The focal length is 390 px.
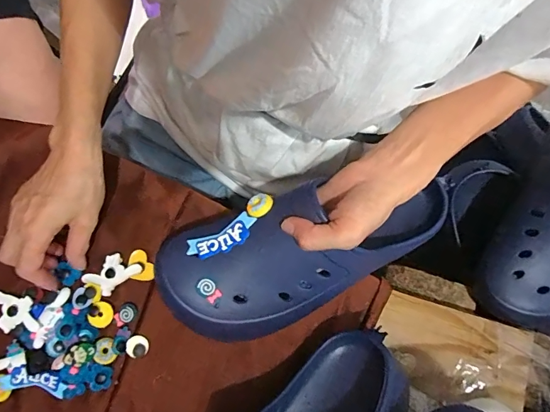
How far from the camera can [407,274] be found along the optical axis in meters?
0.45

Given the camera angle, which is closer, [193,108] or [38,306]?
[38,306]

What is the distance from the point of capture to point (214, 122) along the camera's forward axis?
0.45 meters

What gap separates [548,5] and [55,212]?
37.8 centimetres

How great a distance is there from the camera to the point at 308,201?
0.33 m

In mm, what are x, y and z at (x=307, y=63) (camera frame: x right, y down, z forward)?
(20, -93, 258)

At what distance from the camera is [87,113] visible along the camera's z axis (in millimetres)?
341

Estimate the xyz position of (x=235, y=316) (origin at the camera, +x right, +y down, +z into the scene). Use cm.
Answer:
(-3.5, 9.6, 34.0)

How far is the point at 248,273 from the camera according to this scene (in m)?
0.33

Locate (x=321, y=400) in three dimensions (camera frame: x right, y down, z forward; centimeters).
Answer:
(4.1, 17.4, 35.5)

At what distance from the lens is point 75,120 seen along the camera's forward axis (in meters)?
0.33

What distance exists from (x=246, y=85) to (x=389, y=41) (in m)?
0.13

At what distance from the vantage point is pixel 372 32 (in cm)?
22.1

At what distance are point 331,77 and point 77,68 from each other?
0.23 meters

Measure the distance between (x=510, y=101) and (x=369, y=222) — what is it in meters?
0.17

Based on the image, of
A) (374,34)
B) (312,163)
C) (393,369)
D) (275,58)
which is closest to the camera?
(374,34)

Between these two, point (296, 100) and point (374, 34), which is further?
point (296, 100)

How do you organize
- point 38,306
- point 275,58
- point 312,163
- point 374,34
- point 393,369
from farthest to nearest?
1. point 312,163
2. point 38,306
3. point 393,369
4. point 275,58
5. point 374,34

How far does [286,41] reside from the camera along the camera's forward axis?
0.26 metres

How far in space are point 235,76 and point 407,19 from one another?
0.15m

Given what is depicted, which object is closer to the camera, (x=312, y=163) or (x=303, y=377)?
(x=303, y=377)

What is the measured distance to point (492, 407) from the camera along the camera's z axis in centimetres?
37.4

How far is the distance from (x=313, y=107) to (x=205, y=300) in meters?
0.18
